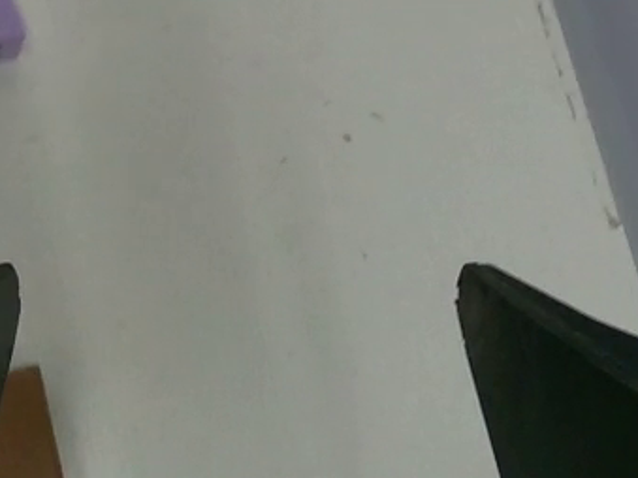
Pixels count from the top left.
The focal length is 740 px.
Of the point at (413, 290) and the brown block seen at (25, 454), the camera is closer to the brown block seen at (25, 454).
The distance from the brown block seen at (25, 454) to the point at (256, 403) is 5.0 in.
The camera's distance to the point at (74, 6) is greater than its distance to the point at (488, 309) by 9.1 in.
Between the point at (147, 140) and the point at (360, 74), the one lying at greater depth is the point at (360, 74).
